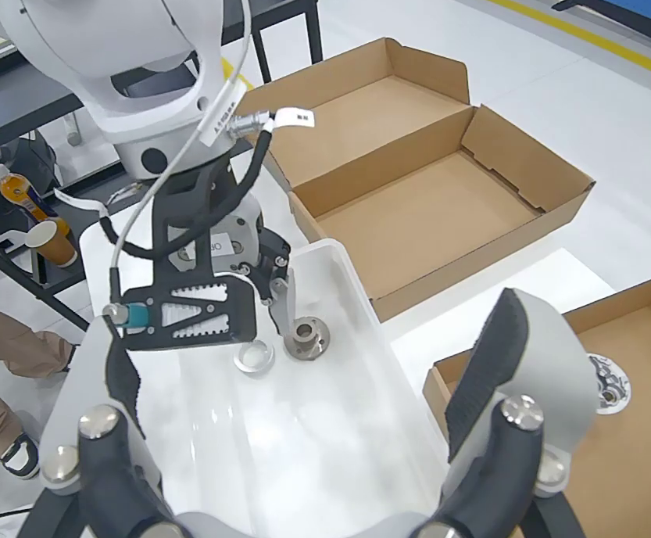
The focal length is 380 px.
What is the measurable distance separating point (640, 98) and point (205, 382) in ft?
5.95

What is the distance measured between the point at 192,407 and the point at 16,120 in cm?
58.9

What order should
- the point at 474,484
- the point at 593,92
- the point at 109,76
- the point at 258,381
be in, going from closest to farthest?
the point at 474,484, the point at 109,76, the point at 258,381, the point at 593,92

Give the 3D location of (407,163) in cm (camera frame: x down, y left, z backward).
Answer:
(-15.5, -12.2, -57.9)

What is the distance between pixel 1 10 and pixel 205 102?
0.11m

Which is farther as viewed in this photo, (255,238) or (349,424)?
(349,424)

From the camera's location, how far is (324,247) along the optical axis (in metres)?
0.42

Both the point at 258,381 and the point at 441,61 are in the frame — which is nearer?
the point at 258,381

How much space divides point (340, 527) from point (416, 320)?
227 mm

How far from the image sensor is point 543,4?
1814 mm

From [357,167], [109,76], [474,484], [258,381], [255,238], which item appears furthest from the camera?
[357,167]

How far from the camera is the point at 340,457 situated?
37.8 centimetres

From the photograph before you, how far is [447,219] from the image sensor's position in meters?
0.53

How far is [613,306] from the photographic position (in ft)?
1.31

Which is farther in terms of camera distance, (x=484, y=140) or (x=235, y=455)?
(x=484, y=140)

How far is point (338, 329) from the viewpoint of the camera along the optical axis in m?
0.46

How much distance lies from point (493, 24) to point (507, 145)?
167.4 centimetres

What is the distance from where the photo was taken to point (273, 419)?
15.99 inches

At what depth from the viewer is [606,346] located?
40.4cm

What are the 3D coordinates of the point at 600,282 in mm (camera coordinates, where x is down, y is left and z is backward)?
(20, -327, -447)

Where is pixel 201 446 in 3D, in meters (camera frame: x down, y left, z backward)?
(0.194, 0.135, -0.398)

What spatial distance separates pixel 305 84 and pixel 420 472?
0.61 meters

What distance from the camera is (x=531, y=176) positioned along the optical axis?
51.5 cm
